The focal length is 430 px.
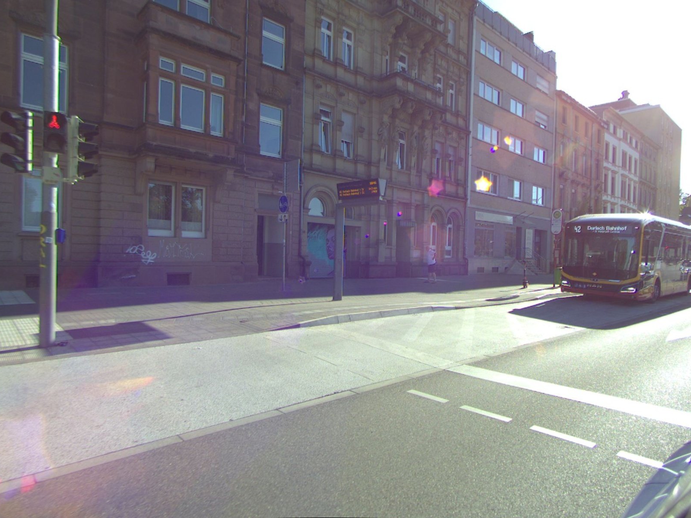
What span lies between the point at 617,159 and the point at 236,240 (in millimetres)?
48439

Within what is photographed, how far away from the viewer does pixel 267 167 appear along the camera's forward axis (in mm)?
17607

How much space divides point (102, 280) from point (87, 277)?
456mm

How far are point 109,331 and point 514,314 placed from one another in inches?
361

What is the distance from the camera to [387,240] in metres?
22.9

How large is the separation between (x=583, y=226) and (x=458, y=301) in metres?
6.89

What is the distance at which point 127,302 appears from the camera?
33.4 feet

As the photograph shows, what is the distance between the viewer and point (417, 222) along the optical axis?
80.8 feet

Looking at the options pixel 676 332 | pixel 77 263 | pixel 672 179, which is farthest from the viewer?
pixel 672 179

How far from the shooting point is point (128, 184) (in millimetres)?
13685

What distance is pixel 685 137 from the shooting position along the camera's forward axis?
237 ft

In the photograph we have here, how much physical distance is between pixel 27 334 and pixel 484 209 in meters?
27.6

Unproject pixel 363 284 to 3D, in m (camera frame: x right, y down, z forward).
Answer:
(0.74, 1.02, 17.71)

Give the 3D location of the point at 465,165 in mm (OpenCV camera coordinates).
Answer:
(7774, -5841, 28076)

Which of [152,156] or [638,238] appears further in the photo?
[638,238]

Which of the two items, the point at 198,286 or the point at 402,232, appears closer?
the point at 198,286

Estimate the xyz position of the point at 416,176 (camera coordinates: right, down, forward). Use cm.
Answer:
(393, -445, 2405)

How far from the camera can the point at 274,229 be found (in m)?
19.3

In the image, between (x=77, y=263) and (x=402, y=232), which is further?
(x=402, y=232)

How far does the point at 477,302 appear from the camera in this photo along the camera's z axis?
12874 millimetres

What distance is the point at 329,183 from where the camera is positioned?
19915mm

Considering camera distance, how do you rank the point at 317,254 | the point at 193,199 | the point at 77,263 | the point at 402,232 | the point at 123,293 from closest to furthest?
1. the point at 123,293
2. the point at 77,263
3. the point at 193,199
4. the point at 317,254
5. the point at 402,232

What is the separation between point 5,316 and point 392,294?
35.4 ft
